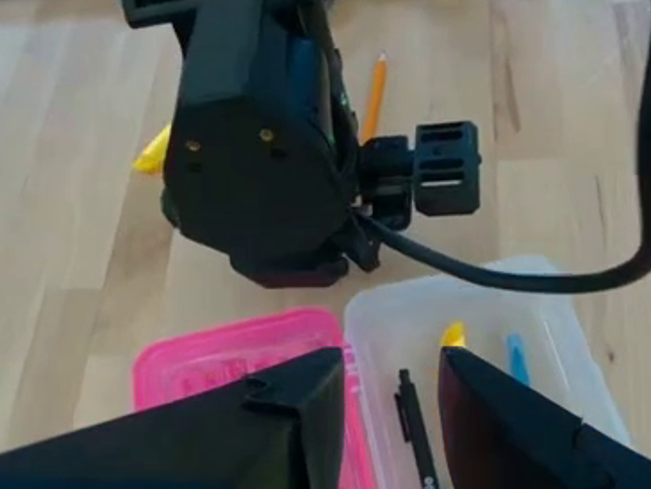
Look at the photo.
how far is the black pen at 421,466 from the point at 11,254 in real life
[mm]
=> My estimate is 348 mm.
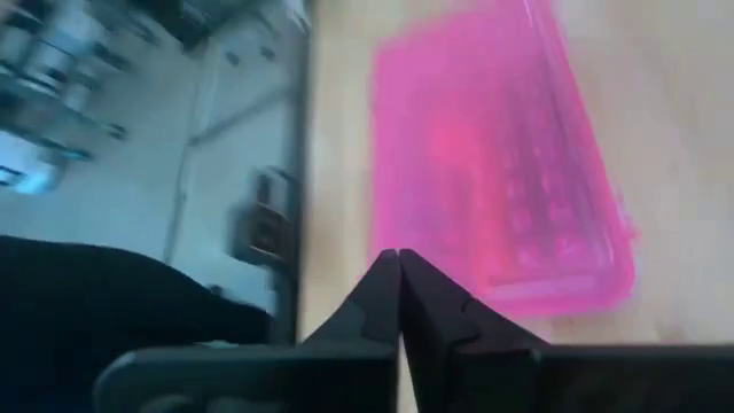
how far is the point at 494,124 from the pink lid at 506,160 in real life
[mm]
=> My estimate is 31 mm.
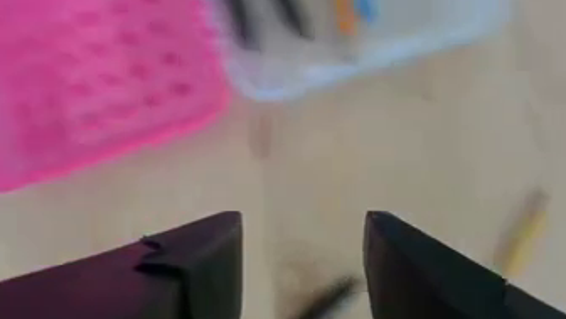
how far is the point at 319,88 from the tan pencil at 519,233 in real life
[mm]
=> My estimate is 129 mm.
